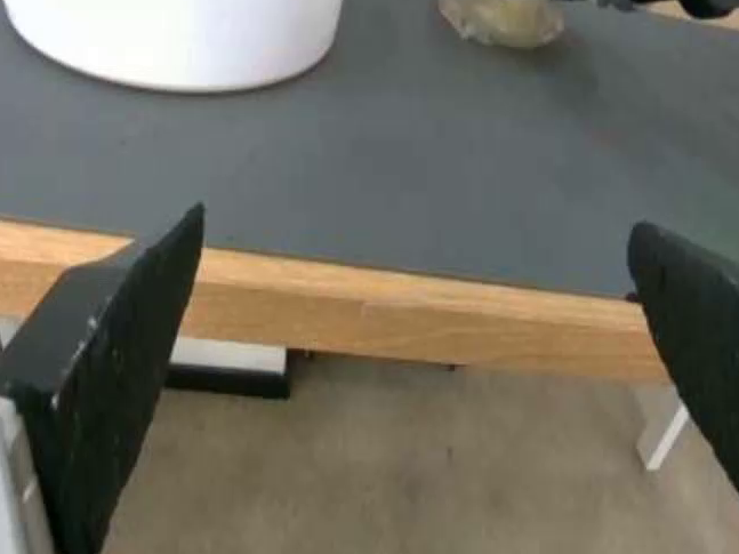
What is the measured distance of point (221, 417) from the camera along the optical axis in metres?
1.113

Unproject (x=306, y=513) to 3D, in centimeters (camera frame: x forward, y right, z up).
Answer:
(101.0, -11.2, -31.6)

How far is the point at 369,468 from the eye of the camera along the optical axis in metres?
1.087

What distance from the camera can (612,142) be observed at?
0.339m

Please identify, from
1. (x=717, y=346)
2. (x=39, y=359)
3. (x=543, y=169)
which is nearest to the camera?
(x=39, y=359)

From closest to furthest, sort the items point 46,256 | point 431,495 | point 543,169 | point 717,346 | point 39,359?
point 39,359
point 717,346
point 46,256
point 543,169
point 431,495

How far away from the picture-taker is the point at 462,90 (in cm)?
34.9

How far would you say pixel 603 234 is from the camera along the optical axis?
27.0cm

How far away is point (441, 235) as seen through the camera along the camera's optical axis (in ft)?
0.811

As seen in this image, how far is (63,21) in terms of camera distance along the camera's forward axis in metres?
0.254

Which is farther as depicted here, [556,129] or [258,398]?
[258,398]

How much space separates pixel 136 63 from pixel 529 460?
106.6 centimetres

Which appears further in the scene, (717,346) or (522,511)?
(522,511)

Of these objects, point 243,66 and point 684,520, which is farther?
point 684,520

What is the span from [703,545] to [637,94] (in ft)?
3.226

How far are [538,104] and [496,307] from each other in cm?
17.0

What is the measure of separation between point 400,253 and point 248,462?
2.953 feet

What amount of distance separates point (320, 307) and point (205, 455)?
3.000 ft

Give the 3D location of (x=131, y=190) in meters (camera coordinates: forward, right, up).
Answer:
(0.228, -0.098, 0.027)

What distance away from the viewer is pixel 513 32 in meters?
0.404

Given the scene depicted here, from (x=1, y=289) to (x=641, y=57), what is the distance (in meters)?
0.467

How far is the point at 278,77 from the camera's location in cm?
30.5

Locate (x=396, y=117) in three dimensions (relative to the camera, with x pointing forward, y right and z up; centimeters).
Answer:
(31.1, 1.6, 6.8)
